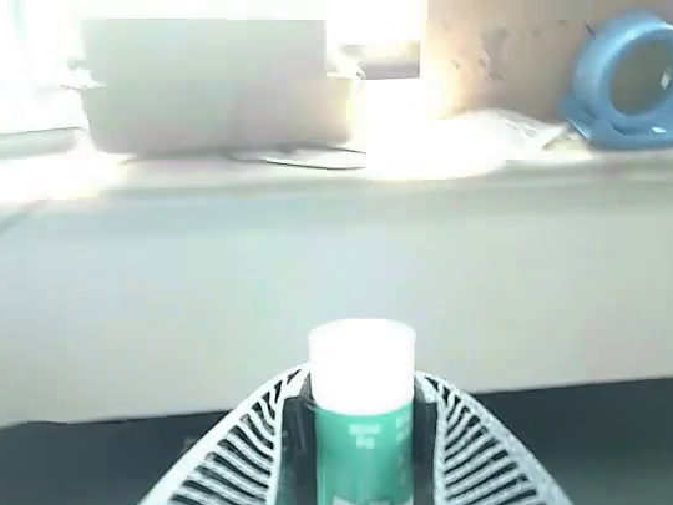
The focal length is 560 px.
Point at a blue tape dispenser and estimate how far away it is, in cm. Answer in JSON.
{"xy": [642, 81], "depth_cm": 43.7}
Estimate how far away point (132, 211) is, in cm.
39.6
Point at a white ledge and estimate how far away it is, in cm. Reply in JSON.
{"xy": [386, 276], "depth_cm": 45.9}
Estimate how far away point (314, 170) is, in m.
0.388
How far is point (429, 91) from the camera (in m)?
0.465
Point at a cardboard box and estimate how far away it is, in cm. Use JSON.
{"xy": [511, 51], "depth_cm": 45.1}
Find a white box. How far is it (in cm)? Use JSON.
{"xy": [213, 81], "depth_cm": 37.6}
